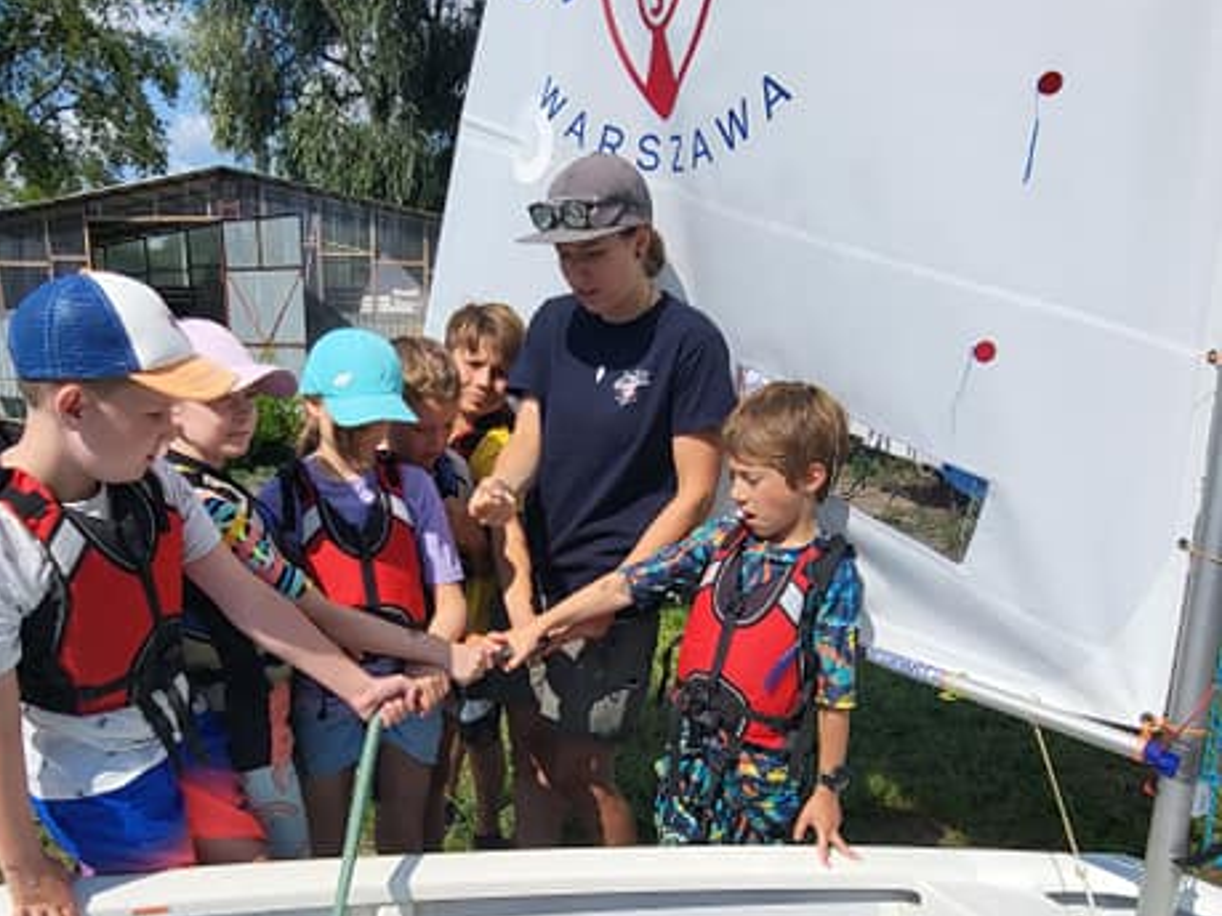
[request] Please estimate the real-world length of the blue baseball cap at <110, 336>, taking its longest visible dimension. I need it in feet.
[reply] 0.9 feet
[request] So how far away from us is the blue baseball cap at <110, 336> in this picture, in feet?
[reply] 5.7 feet
